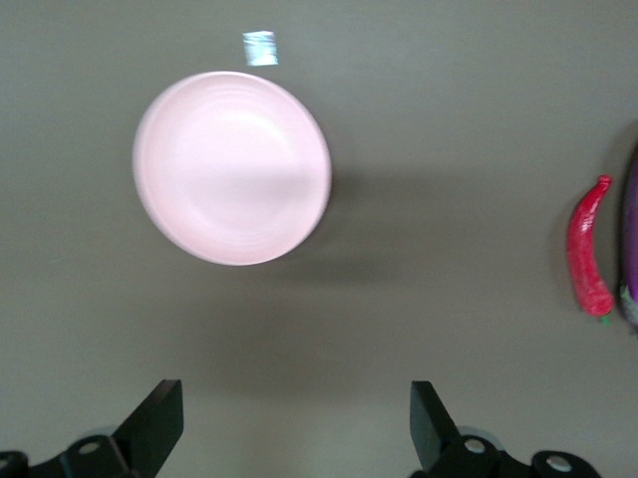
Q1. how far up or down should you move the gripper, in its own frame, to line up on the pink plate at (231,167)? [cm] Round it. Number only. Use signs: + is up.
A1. +12

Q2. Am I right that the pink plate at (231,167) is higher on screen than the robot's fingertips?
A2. yes

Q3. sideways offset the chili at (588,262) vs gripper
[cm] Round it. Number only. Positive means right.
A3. +31

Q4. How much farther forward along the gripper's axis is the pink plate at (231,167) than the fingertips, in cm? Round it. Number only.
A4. 27

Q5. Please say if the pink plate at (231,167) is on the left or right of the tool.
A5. left

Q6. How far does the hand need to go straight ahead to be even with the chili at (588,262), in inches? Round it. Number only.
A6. 10

